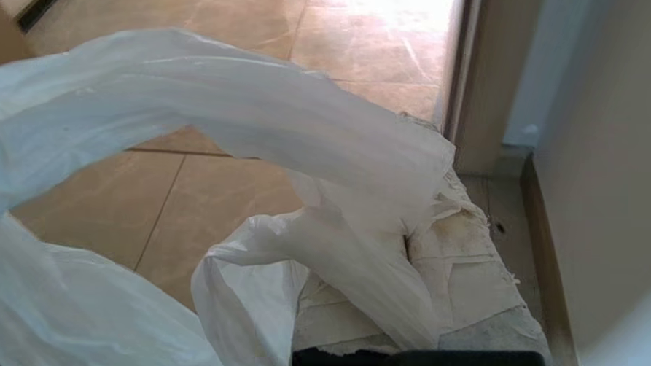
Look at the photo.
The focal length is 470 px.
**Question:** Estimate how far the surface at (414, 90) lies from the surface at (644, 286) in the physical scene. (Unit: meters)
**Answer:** Taking depth into account, the surface at (644, 286) and the surface at (414, 90) are 0.70 m apart.

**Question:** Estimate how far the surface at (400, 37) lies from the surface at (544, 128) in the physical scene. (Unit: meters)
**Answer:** Taking depth into account, the surface at (544, 128) and the surface at (400, 37) are 0.53 m apart.

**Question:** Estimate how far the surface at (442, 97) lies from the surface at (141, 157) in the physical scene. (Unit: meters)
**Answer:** Taking depth into account, the surface at (141, 157) and the surface at (442, 97) are 0.65 m apart.

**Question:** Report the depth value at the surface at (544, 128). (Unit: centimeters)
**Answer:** The range from the camera to the surface at (544, 128) is 80 cm.

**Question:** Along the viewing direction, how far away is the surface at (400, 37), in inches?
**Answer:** From the viewpoint of this photo, the surface at (400, 37) is 48 in away.

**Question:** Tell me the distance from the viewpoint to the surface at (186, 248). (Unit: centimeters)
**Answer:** Measured from the camera, the surface at (186, 248) is 87 cm away.

